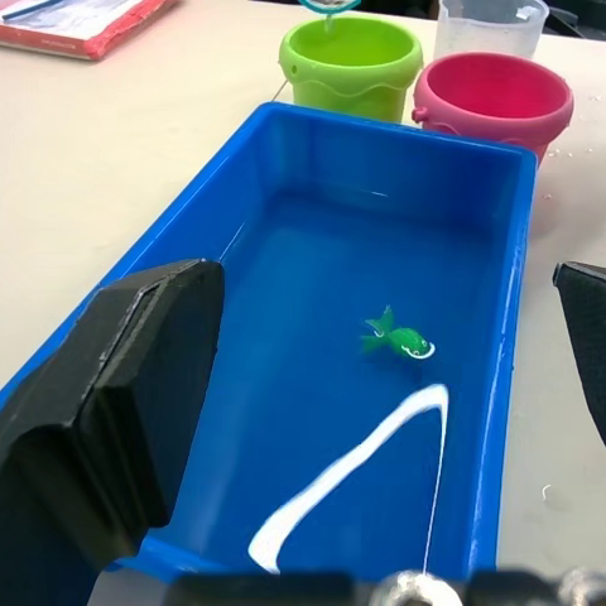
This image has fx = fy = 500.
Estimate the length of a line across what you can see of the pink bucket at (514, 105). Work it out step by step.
Physical size ≈ 11.2 cm
Opposite edges: (419, 79), (569, 120)
Apparent size = sqrt((569 - 419)^2 + (120 - 79)^2) = 156 px
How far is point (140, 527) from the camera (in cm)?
6.8
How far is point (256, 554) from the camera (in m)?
0.215
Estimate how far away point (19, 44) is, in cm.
57.4
